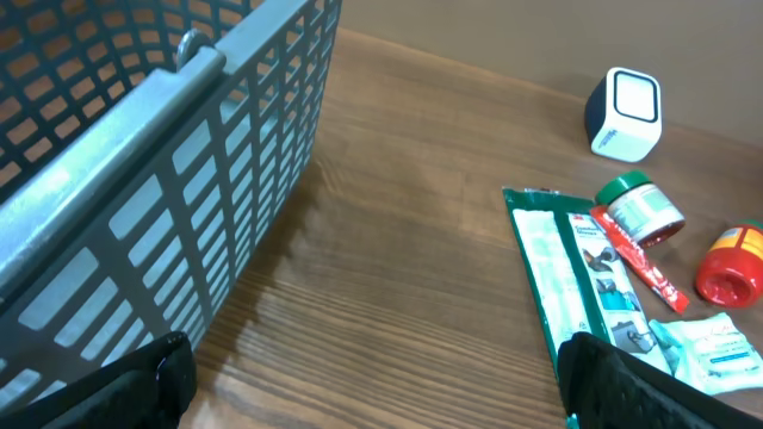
* **fingertip proximity the basket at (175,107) or the green packet:** The basket
